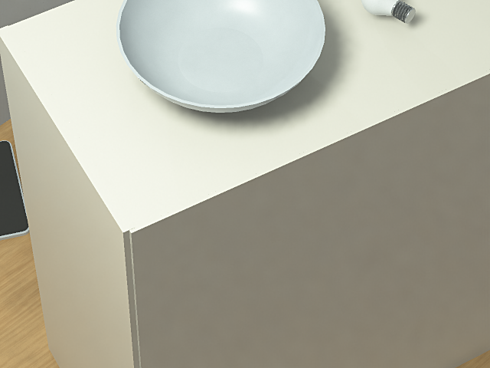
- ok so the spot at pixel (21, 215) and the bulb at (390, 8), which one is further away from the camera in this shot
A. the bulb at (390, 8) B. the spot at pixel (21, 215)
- B
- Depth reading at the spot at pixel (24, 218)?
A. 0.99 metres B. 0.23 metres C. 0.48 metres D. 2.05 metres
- D
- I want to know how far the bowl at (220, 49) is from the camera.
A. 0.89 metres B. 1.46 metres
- B
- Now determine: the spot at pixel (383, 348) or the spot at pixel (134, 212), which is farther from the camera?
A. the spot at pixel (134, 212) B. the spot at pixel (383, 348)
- B
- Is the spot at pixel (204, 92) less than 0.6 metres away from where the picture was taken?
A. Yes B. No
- B
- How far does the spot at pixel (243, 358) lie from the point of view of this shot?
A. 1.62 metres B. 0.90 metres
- A
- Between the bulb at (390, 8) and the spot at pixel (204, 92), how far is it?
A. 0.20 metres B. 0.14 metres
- A
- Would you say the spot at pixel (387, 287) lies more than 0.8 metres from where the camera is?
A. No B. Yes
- B
